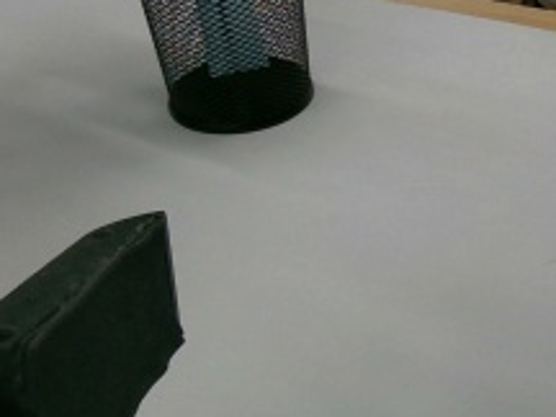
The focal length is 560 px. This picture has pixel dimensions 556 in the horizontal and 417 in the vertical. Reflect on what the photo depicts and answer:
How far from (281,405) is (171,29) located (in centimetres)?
18.5

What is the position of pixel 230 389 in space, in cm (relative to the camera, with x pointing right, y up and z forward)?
(-1.4, -5.7, 18.3)

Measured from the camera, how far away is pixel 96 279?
0.076m

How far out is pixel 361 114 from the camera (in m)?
0.304

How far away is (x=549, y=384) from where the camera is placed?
0.535 ft

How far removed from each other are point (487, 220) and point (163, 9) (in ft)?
0.579

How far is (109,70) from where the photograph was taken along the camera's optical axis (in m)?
0.382

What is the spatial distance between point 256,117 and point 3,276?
0.439ft

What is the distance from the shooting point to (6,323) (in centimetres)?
6.8

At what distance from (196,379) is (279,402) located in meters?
0.029

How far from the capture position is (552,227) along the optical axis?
0.215m

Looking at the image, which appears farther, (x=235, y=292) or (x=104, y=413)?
(x=235, y=292)

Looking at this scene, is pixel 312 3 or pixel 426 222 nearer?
pixel 426 222

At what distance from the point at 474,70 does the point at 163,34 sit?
7.11 inches

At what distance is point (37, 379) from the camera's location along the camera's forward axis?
0.066 meters

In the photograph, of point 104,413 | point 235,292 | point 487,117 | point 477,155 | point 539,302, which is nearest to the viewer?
point 104,413

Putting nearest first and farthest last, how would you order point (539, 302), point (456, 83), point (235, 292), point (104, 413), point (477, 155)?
point (104, 413), point (539, 302), point (235, 292), point (477, 155), point (456, 83)

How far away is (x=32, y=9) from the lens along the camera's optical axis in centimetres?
49.4

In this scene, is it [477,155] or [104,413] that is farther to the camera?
[477,155]

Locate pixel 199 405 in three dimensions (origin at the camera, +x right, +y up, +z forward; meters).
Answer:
(-0.023, -0.061, 0.180)

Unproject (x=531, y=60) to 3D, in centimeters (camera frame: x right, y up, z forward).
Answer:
(16.0, 9.4, 33.0)

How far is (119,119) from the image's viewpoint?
329 mm

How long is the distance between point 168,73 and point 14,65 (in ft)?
0.514
